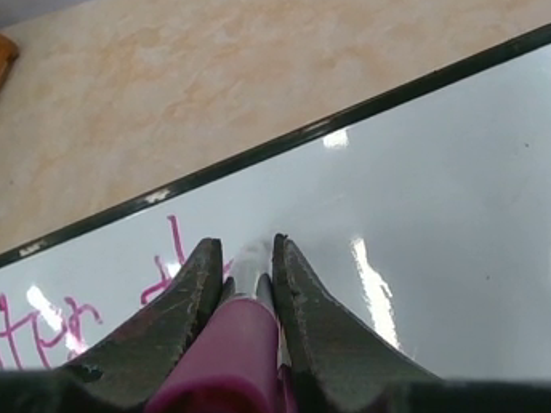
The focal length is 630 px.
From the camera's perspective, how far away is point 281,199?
0.219 meters

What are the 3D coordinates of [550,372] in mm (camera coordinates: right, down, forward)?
(84, 51, 196)

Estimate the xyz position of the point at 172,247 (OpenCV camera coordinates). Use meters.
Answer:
(-0.039, 0.015, 0.238)

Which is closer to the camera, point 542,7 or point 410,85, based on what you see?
point 410,85

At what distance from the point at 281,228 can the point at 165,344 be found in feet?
0.442

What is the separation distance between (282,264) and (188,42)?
0.485 meters

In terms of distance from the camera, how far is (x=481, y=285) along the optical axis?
20.0 cm

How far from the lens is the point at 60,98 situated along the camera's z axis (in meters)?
0.632

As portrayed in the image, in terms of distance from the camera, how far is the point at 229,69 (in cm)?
53.6

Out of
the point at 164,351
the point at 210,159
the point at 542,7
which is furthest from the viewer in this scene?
the point at 210,159

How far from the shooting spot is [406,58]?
0.456m

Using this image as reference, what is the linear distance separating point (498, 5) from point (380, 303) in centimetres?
31.3

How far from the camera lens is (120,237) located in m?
0.245

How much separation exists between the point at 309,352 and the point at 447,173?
12.8 centimetres

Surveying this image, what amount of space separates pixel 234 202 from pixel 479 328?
92 millimetres

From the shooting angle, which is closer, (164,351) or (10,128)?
(164,351)

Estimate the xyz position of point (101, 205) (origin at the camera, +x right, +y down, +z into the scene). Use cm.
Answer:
(-14.9, -0.1, 53.8)

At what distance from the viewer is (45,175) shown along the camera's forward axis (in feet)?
1.931

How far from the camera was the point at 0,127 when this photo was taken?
657 millimetres

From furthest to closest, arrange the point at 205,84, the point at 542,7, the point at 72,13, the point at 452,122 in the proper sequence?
the point at 72,13
the point at 205,84
the point at 542,7
the point at 452,122

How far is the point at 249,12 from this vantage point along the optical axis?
556mm

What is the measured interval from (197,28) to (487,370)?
45.9 centimetres
